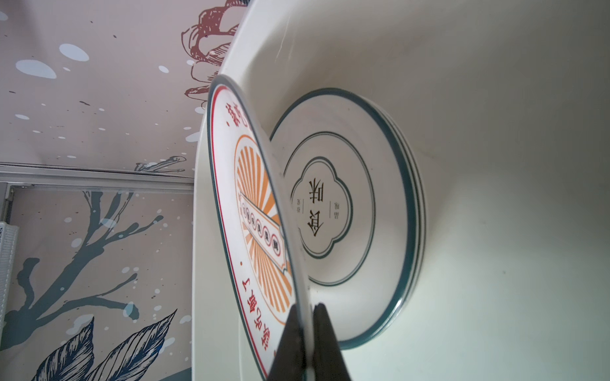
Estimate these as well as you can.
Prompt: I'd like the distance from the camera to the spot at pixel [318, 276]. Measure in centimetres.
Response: 17.7 cm

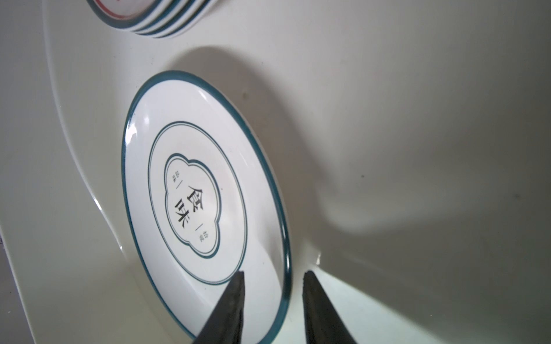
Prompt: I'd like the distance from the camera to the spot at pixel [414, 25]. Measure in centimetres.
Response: 6.2 cm

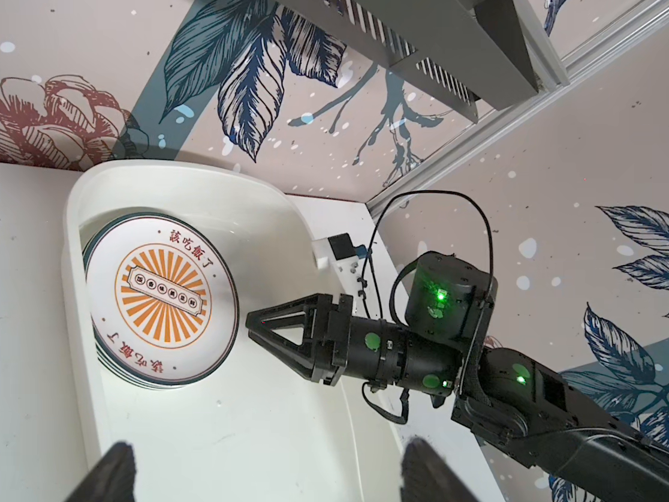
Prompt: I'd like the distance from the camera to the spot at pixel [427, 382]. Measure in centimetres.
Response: 41.1 cm

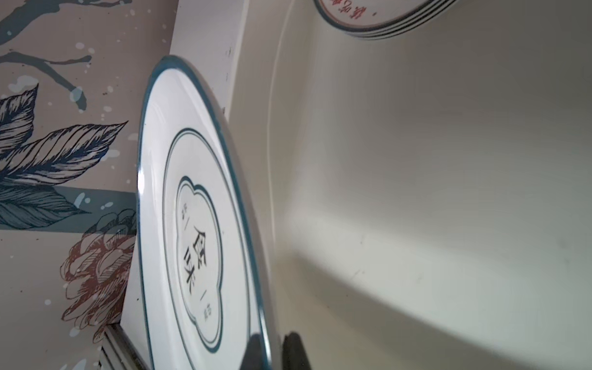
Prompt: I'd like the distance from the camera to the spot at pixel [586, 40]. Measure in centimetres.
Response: 20.0 cm

